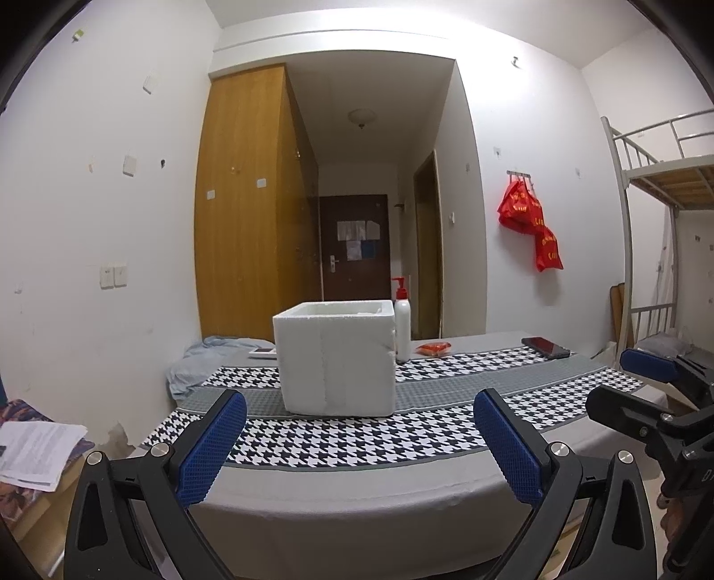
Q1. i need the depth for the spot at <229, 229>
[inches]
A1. approx. 60.5in

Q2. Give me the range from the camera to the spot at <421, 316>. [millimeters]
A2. approx. 3167mm

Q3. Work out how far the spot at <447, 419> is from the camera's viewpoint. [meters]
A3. approx. 0.379m

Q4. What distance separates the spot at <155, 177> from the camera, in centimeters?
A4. approx. 102.7cm

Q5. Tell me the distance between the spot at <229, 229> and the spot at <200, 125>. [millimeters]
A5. approx. 867mm

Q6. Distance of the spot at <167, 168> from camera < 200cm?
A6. yes

